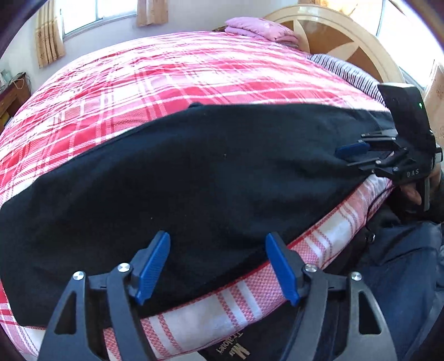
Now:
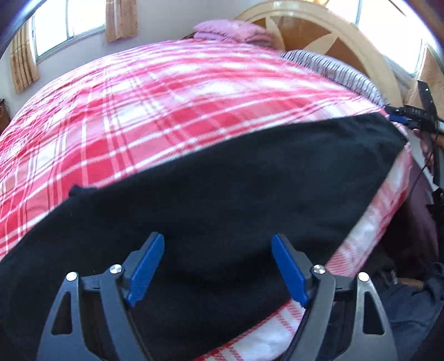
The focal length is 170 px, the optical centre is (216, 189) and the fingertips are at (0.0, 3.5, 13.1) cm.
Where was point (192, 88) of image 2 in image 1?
[252, 70]
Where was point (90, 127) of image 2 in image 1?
[176, 79]
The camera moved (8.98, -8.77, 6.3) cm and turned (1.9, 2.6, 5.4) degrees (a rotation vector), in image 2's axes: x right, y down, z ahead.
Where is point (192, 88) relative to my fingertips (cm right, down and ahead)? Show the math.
Match in image 1: (252, 70)
Lens distortion: too large to triangulate
Depth ≈ 27.5 cm
Right of the camera ≈ -4.6 cm
Down from the camera ≈ -18.8 cm
Offset = (right, down, depth) - fingertips = (-4.6, -18.8, 27.5) - (0.0, 3.5, 13.1) = (-4.6, -22.3, 14.4) cm
Between the fingers? no
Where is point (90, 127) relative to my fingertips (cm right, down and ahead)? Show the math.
Match in image 1: (176, 79)
Lens distortion: too large to triangulate
Depth ≈ 19.5 cm
Right of the camera ≈ -19.4 cm
Down from the camera ≈ -9.5 cm
Offset = (right, down, depth) - fingertips = (-19.4, -9.5, 19.5) - (0.0, 3.5, 13.1) = (-19.4, -13.0, 6.4) cm
Between the fingers? no
